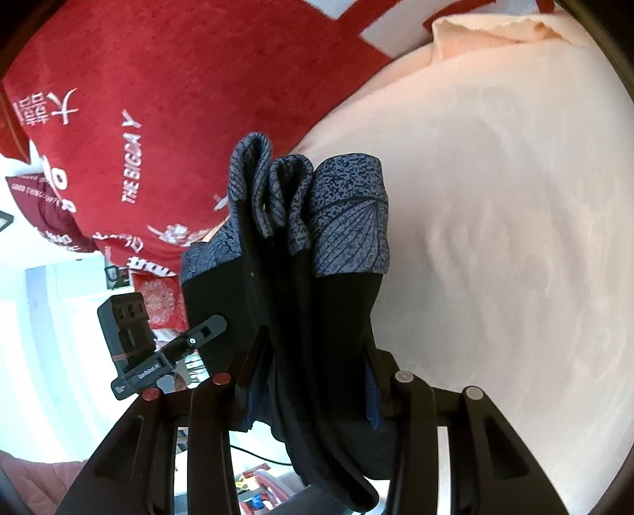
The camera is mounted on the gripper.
### For this image, determine the depth of the spot at x=333, y=313. Give it in mm. Digits only.
90

### Which of pixel x=154, y=191 and pixel x=300, y=428 is at the front, depth-wise?
pixel x=300, y=428

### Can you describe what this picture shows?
A black gripper holds a folded black fabric item with a grey-blue patterned end, beside a pale peach cloth and red fabric with white lettering.

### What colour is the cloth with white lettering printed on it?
Red

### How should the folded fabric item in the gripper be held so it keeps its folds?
Gently but firmly, across all its layers

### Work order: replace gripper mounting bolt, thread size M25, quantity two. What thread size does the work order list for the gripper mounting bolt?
M25

